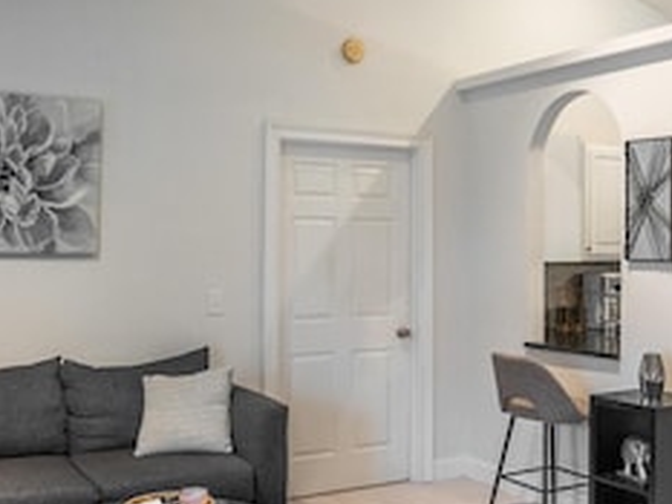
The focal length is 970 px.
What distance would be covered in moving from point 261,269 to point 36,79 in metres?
1.42

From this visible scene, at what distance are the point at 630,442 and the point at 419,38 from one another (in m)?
2.61

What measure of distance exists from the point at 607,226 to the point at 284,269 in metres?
1.87

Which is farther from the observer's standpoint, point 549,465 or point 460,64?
point 460,64

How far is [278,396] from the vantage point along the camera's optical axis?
16.8ft

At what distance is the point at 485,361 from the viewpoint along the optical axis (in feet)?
17.8

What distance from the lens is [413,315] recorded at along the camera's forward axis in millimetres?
5512

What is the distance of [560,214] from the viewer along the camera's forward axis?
5309mm

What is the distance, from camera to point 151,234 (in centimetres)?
482

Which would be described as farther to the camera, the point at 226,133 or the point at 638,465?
the point at 226,133

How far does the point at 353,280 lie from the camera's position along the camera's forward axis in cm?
536

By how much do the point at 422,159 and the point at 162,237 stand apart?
156 centimetres

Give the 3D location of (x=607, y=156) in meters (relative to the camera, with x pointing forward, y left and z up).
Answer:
(5.46, -1.57, 0.55)

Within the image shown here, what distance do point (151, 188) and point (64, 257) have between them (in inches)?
20.8

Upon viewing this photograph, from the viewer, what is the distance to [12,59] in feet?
14.8

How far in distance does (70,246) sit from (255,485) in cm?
144

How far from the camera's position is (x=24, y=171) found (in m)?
4.53

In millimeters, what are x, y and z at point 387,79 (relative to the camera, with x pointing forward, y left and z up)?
(5413, -300, 977)

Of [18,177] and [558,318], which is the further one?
[558,318]

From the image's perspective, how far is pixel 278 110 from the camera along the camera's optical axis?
5.11 m

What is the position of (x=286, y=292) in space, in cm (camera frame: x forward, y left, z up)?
(517, 25, -21)
